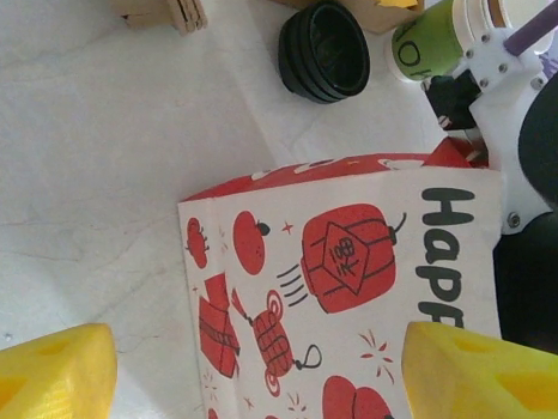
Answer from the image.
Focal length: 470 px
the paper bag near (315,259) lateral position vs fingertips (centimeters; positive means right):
2.7
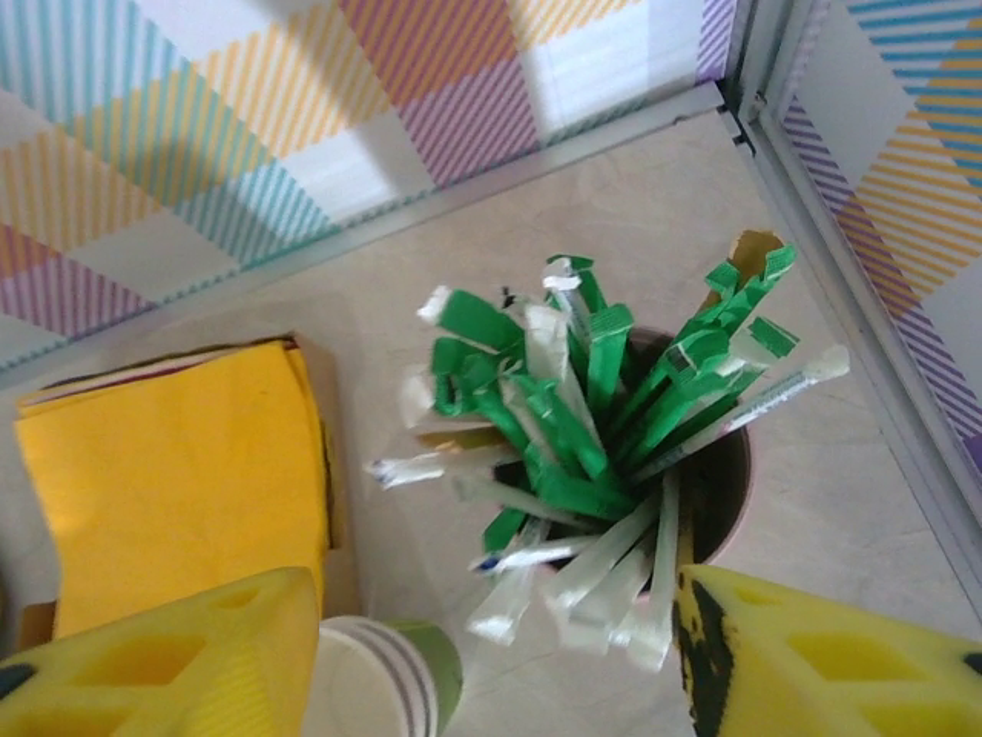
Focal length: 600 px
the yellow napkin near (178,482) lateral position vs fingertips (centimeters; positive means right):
-20.9
